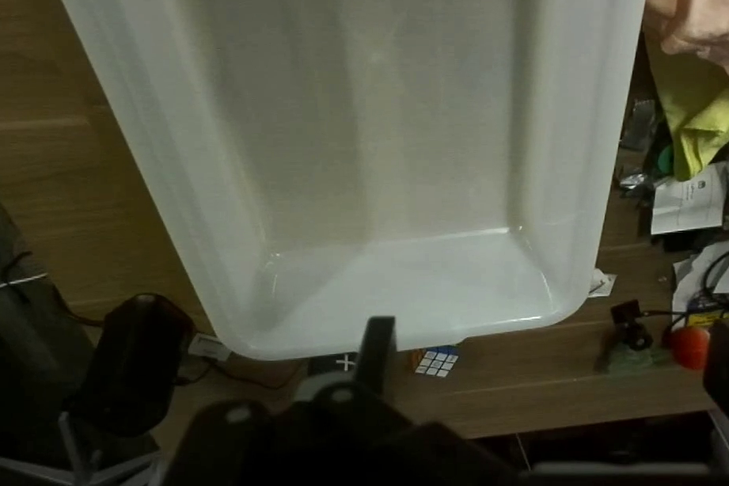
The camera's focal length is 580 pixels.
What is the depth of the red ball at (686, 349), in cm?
108.9
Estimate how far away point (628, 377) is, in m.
1.163
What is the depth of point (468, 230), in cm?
49.8
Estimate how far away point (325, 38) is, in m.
0.378
